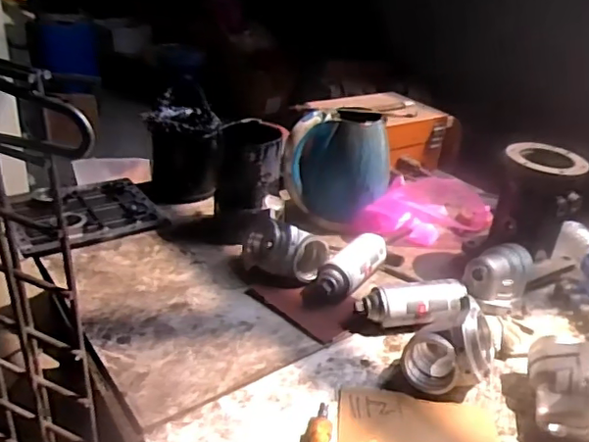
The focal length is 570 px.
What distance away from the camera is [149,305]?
2.731 ft

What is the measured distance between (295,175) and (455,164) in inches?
61.52

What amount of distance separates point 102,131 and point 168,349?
218.4 centimetres

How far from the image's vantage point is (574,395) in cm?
63.4

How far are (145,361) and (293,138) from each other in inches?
17.48

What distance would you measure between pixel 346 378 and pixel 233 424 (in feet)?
0.525

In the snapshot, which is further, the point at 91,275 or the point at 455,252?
the point at 455,252

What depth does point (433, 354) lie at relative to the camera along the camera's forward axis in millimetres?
757

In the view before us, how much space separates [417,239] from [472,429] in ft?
1.482

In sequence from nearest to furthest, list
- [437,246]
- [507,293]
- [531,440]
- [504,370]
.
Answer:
[531,440] < [504,370] < [507,293] < [437,246]

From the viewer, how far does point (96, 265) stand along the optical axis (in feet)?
2.961

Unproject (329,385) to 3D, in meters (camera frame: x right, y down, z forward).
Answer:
(0.044, 0.205, 0.710)

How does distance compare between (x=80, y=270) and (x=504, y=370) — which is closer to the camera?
(x=504, y=370)

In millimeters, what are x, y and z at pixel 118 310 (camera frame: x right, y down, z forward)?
(-248, 125, 812)

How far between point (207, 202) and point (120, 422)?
1.689 ft

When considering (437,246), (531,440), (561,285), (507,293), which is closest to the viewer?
(531,440)

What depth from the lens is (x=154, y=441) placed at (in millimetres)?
618

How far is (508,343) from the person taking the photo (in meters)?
0.772

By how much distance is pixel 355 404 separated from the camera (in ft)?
2.226

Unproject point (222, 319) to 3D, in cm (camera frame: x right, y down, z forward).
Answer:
(-10.1, 13.8, 81.0)

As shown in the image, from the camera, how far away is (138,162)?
1596mm

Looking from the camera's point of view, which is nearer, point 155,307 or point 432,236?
point 155,307

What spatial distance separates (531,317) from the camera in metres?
0.869
